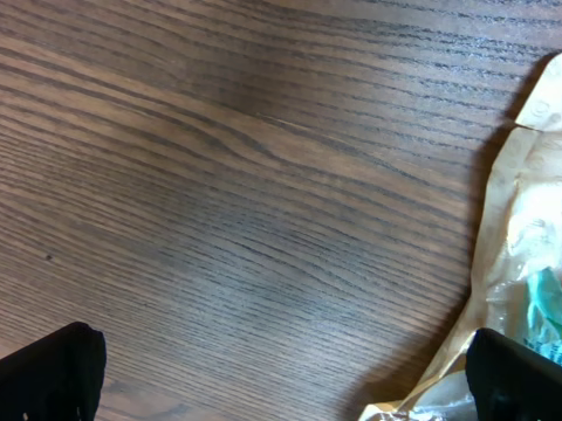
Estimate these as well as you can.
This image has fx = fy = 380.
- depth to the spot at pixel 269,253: 6.7 inches.
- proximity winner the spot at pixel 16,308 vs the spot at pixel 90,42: The spot at pixel 90,42.
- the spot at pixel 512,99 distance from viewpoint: 5.4 inches.
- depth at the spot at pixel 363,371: 7.3 inches.
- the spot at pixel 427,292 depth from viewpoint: 6.6 inches.
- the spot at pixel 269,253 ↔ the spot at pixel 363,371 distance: 3.0 inches.
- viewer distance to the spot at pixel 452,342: 6.7 inches.
